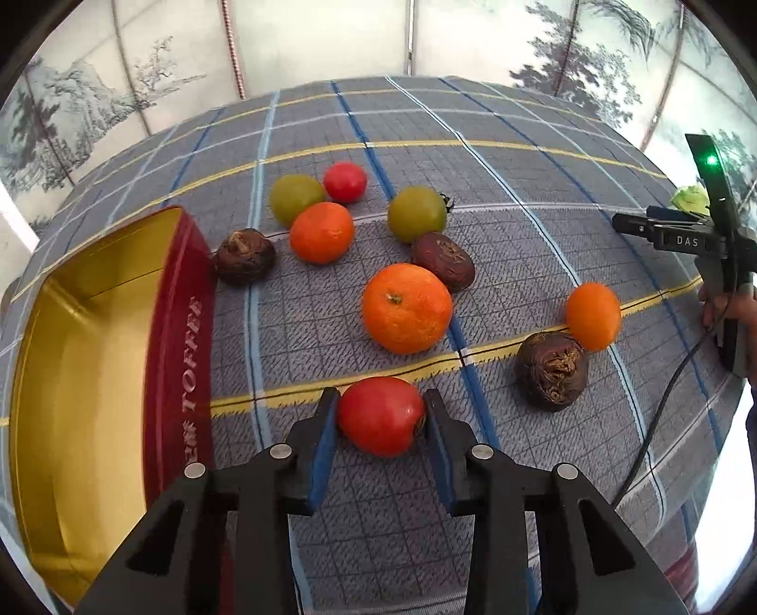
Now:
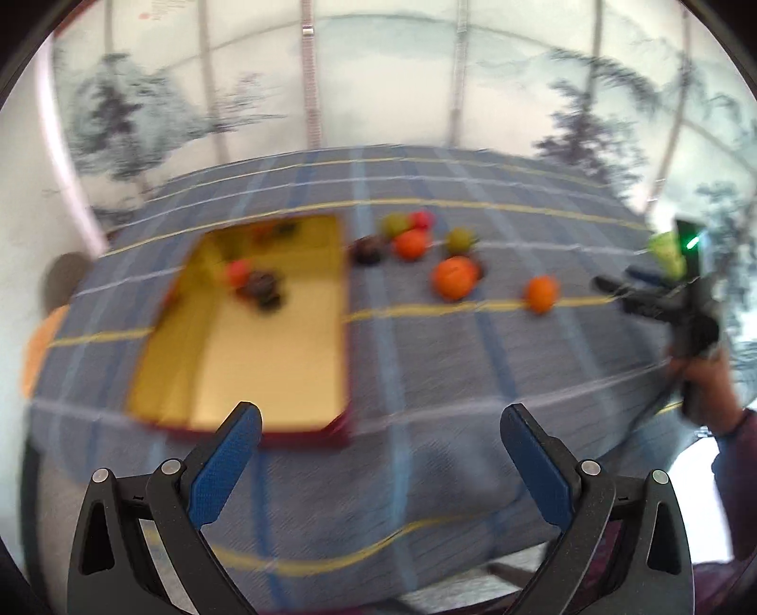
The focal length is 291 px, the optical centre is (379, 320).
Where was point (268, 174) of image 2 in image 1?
[159, 151]
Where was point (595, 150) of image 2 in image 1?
[584, 82]
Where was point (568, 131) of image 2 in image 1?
[549, 61]
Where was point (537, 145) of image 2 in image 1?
[512, 76]
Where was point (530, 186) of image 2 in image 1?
[515, 117]
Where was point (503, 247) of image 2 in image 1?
[493, 213]
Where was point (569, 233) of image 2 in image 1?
[583, 184]
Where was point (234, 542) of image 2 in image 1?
out of view
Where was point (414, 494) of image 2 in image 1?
out of view
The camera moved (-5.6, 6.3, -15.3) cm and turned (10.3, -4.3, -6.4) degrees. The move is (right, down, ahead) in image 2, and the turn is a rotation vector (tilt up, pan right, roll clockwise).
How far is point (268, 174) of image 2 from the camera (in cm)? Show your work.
Same point in image 1: (159, 151)
Lens distortion: too large to triangulate
Estimated depth ≈ 52.6 cm
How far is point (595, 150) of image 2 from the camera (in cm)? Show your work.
Same point in image 1: (584, 82)
Lens distortion: too large to triangulate
Estimated depth ≈ 75.6 cm
